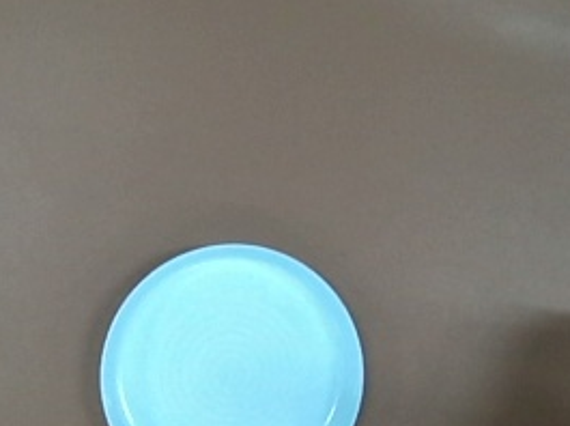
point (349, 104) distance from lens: 0.632 metres
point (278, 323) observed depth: 0.600 metres
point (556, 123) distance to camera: 0.661 metres
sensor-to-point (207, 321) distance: 0.591 metres
